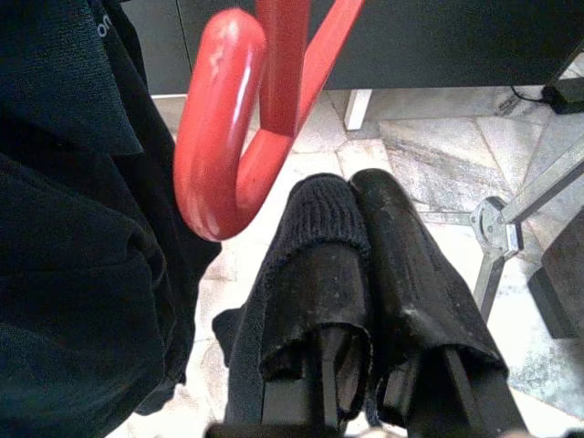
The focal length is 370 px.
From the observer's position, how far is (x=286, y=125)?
0.076 m

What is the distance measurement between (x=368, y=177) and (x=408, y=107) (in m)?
1.052

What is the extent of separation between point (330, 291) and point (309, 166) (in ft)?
2.870

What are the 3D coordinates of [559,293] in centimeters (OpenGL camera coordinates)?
(49.1, -14.9, -68.5)

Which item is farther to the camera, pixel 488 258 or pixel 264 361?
pixel 488 258

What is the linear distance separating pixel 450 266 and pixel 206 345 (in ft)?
2.294

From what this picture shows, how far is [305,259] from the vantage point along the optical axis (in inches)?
2.43

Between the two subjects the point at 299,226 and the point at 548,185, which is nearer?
the point at 299,226

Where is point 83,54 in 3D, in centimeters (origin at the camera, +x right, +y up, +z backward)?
(-7.5, 5.7, -13.3)

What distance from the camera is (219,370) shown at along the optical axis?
0.673 meters

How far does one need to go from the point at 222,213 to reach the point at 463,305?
0.138ft

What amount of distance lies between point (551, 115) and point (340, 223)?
4.123ft

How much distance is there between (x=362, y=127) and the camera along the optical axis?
1.001 metres

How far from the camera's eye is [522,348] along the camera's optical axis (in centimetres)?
72.0

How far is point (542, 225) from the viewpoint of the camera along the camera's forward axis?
0.867 m

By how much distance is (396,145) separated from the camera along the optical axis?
97.0cm

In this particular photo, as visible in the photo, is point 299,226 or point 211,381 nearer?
point 299,226

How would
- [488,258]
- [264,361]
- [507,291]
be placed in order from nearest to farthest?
[264,361] < [488,258] < [507,291]

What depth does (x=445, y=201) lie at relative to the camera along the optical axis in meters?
0.887

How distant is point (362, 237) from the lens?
6.5cm

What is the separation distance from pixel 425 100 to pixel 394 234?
110.9 centimetres

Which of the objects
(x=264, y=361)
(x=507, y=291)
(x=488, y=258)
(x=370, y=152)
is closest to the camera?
(x=264, y=361)

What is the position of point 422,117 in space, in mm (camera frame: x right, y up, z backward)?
(358, 264, -1028)
